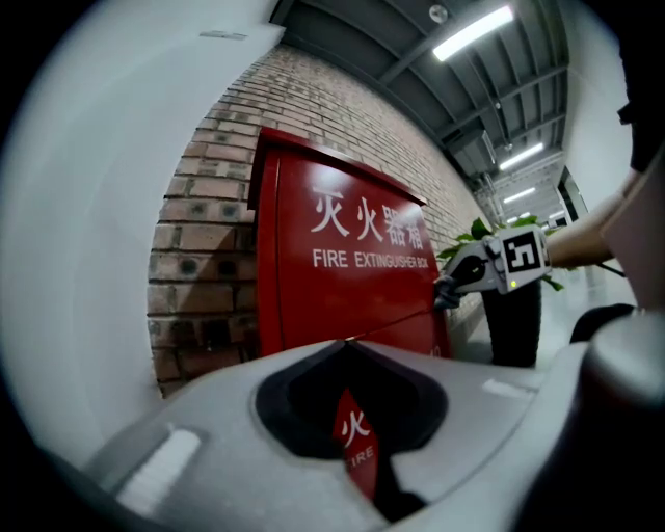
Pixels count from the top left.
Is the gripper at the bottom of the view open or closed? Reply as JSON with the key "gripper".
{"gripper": "open"}
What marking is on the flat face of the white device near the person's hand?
It has a black and white square marker pattern on it.
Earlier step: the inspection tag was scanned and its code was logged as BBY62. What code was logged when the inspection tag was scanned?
The logged code was BBY62.
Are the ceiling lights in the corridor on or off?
Switched on
Quick one: the spot located at [353, 269] or the brick wall located at [203, 259], which is farther out from the camera? Answer in a sentence.
As for the brick wall located at [203, 259] and the spot located at [353, 269], the farther away is the brick wall.
